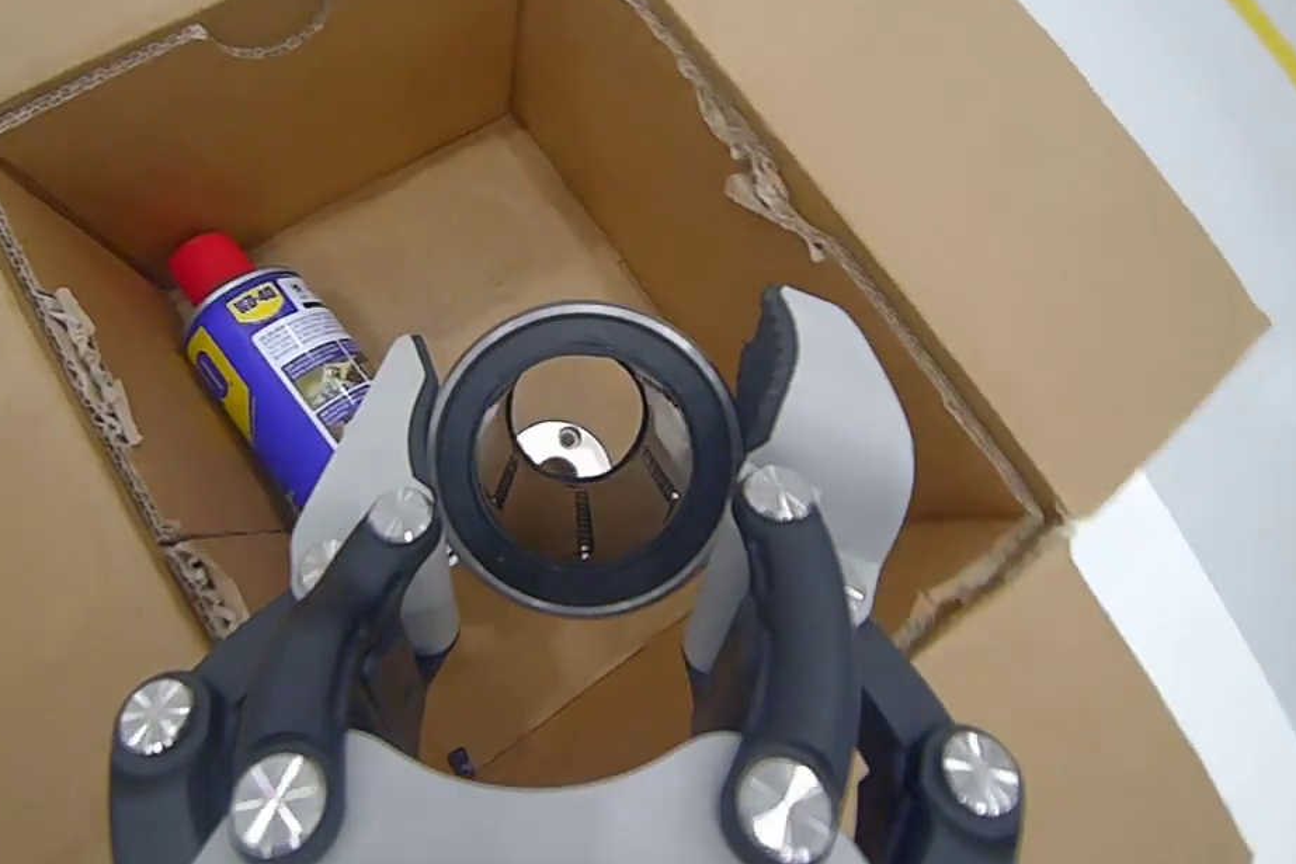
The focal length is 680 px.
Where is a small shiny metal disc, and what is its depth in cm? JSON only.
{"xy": [552, 444], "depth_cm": 33.8}
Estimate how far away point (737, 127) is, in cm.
24.5
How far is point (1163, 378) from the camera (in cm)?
22.3
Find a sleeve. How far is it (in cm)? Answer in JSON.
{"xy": [584, 592], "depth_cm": 9.8}
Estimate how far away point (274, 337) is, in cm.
28.9
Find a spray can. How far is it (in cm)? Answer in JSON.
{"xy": [277, 374], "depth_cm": 28.4}
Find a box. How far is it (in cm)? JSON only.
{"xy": [385, 79], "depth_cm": 30.8}
